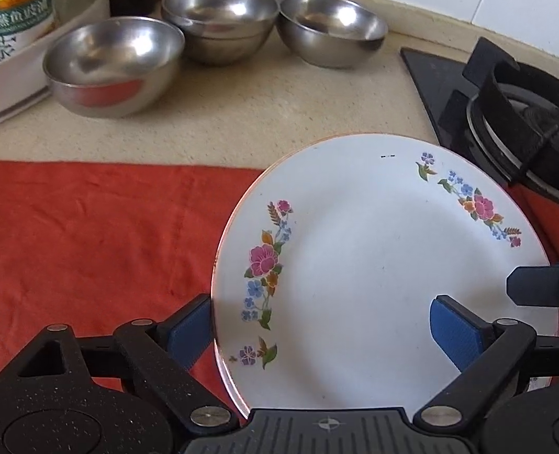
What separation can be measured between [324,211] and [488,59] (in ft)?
1.042

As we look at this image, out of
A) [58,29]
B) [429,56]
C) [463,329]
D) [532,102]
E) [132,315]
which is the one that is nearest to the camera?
[463,329]

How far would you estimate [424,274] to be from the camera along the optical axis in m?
0.169

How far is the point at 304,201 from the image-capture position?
171mm

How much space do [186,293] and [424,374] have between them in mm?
128

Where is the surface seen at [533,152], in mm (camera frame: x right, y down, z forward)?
(190, -56, 247)

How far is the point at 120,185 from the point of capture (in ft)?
0.802

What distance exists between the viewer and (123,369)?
0.091 meters

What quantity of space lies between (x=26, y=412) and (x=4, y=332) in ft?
0.517

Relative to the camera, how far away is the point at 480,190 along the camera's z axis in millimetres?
182

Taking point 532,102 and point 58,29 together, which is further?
point 532,102

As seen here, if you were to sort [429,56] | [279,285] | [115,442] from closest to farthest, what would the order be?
[115,442] < [279,285] < [429,56]

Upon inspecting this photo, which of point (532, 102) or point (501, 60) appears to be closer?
point (501, 60)

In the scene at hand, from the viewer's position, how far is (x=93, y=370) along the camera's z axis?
90mm

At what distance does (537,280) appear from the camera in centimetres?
14.7

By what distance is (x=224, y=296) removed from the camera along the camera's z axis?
0.474 feet

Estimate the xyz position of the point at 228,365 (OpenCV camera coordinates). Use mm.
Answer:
(-19, 49, 133)

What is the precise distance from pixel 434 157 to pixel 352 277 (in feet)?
0.253

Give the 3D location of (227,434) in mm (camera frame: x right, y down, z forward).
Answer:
(-10, 36, 61)

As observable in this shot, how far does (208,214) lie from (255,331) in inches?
4.35

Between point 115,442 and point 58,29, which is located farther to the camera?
point 58,29

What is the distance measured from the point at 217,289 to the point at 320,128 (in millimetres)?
207

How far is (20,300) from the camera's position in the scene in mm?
186
